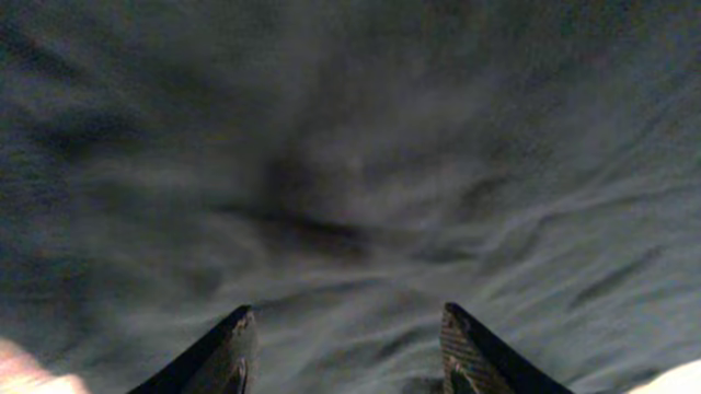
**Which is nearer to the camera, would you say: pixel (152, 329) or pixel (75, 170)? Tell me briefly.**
Should be pixel (75, 170).

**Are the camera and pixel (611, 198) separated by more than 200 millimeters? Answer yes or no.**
No.

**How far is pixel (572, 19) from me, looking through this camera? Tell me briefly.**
Depth: 90 millimeters.

